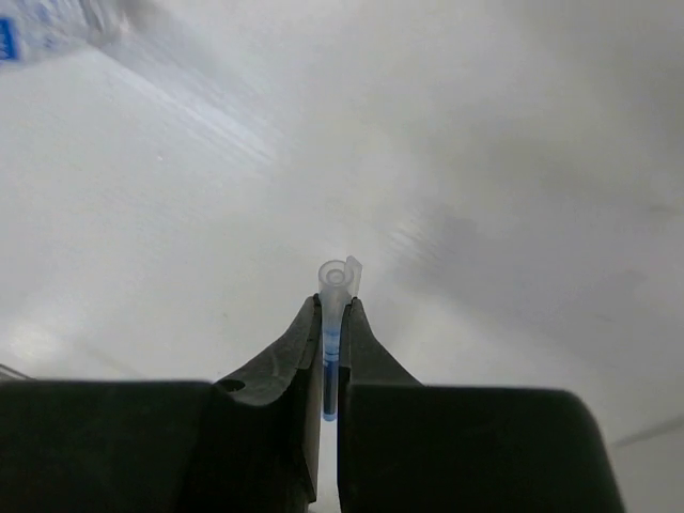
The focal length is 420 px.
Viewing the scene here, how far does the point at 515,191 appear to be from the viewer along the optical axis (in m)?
0.186

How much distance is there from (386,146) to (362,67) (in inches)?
1.34

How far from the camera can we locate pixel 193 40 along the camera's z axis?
0.553ft

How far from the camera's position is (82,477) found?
0.097 ft

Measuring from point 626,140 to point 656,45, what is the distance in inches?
1.36

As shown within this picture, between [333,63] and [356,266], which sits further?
[356,266]

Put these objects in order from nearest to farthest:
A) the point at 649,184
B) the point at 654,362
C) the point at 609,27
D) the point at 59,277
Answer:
the point at 609,27
the point at 649,184
the point at 654,362
the point at 59,277

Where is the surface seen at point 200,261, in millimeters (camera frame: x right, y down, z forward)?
(-87, 5, 241)

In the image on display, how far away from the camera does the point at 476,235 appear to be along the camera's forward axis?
202 millimetres

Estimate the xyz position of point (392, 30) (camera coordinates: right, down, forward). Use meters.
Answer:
(0.015, -0.083, 0.156)

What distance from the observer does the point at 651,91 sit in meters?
0.154

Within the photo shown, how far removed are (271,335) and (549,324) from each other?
165mm

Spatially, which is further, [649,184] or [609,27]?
[649,184]

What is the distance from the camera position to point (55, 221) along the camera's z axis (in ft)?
0.788

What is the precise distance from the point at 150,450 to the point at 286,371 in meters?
0.053

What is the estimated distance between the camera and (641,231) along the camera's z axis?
0.187m

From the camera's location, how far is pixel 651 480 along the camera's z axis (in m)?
0.253
